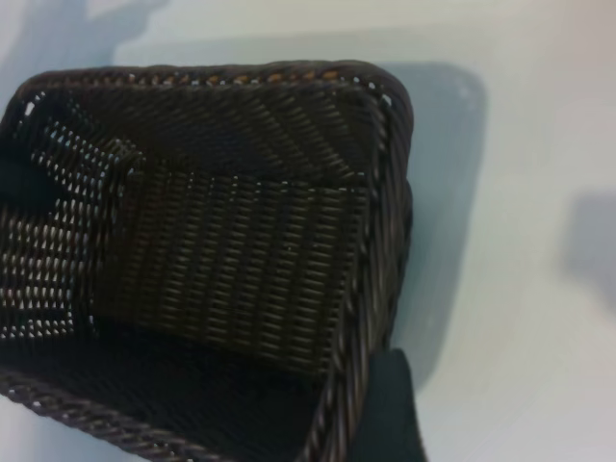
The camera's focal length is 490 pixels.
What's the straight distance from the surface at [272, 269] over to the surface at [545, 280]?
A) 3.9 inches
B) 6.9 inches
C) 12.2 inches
B) 6.9 inches

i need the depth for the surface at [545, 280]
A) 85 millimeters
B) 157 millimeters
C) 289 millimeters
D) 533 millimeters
C) 289 millimeters

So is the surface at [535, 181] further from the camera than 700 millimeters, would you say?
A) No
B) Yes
A) No

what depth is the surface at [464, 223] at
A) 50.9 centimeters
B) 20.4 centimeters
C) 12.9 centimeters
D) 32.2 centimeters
D) 32.2 centimeters

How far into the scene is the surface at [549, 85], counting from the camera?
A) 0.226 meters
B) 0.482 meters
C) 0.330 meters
C) 0.330 meters

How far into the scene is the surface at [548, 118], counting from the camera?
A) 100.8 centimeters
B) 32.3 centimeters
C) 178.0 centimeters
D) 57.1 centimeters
B) 32.3 centimeters

